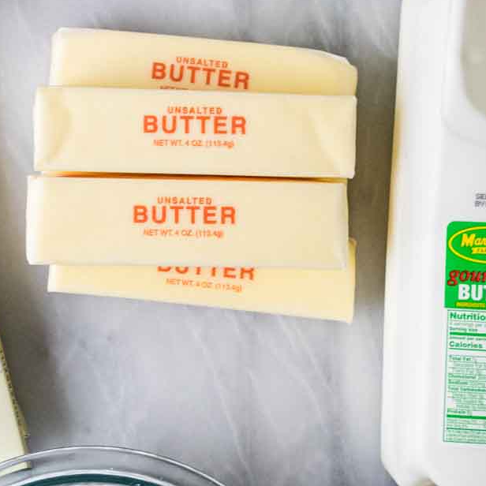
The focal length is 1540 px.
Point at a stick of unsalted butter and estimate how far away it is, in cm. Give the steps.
Location: (193, 132)
Endpoints: (35, 127), (355, 138)
Span in pixels = √((355 - 35)² + (138 - 127)²) = 320 px
Real span ≈ 11.8 cm
Depth = focal length · real span / span in pixels = 1540 · 11.8 / 320 = 56.8 cm
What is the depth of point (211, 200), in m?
0.567
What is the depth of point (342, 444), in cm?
61.3
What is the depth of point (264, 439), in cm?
61.4
